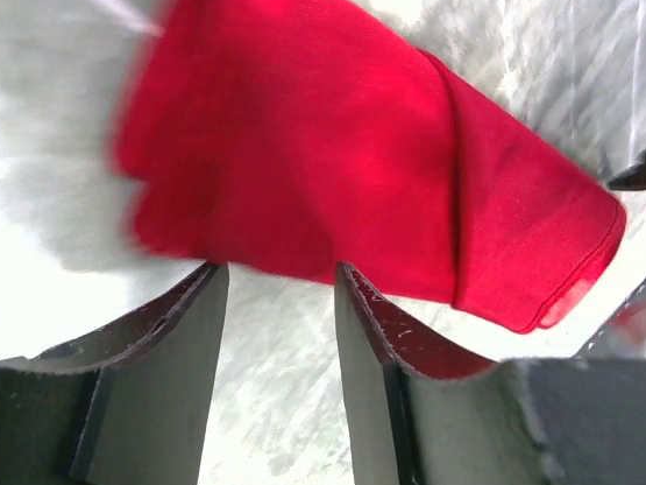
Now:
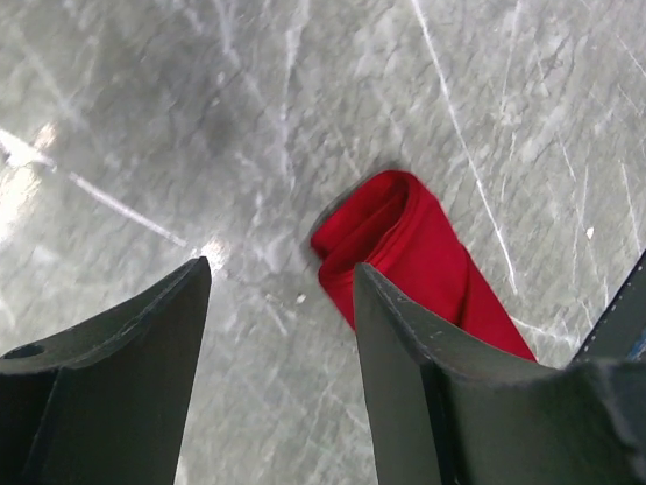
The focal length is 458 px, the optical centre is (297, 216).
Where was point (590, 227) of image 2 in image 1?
out of view
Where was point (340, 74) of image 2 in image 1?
out of view
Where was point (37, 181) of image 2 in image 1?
out of view
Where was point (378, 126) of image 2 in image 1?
out of view
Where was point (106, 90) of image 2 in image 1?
out of view
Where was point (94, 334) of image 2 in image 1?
on the gripper
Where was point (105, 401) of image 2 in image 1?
on the gripper
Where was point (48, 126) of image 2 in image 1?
out of view
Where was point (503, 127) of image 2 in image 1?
out of view
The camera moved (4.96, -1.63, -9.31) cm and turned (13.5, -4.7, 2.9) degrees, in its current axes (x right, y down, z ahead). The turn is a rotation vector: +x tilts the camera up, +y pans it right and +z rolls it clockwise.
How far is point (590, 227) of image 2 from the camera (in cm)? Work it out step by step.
Match in image 1: out of view, so can't triangulate
Estimated depth ~ 35.2 cm
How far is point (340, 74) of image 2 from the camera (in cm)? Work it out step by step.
Match in image 1: out of view, so can't triangulate
Estimated depth ~ 24.5 cm
